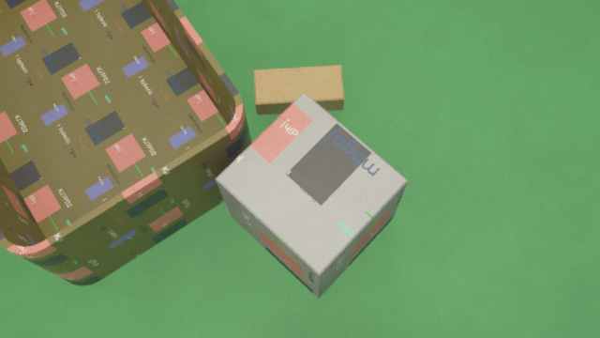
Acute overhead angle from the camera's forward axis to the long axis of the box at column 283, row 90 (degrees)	90
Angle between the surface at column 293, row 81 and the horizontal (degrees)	0
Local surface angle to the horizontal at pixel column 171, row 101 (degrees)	0
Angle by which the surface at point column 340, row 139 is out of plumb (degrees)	90
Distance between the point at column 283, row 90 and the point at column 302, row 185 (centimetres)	9
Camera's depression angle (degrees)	71
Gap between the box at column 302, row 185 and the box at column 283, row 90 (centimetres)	2
